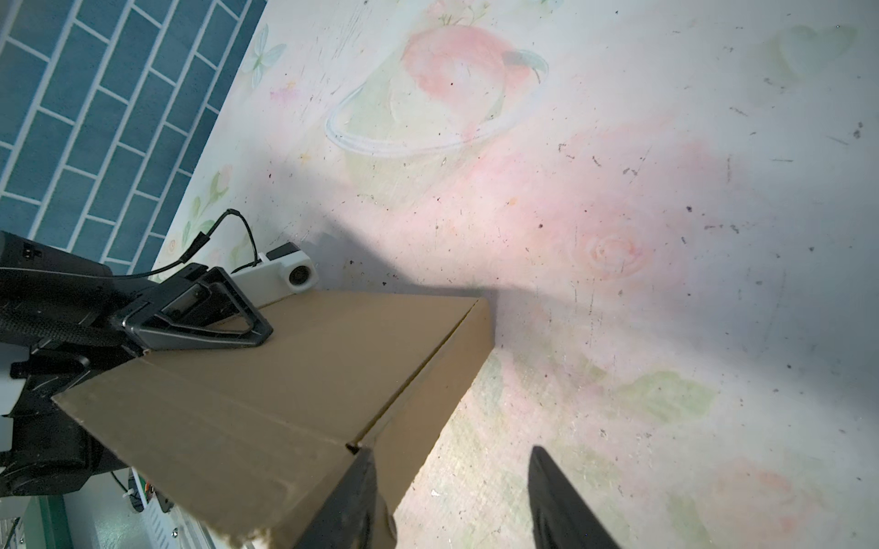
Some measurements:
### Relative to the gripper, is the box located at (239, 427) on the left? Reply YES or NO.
YES

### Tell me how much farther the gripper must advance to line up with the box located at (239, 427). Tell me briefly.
3.4 centimetres.

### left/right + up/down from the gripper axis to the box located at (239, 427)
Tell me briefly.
It's 9.0 centimetres left and 2.5 centimetres down.

